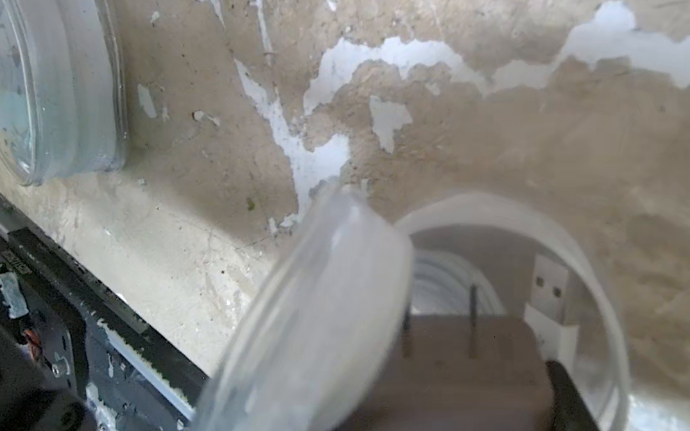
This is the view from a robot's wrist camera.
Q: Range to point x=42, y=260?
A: 39 cm
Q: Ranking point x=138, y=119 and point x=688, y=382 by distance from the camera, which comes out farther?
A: point x=138, y=119
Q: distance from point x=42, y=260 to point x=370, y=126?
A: 35 cm
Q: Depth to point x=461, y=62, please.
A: 11 cm
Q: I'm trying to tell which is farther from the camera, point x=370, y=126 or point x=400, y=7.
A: point x=370, y=126
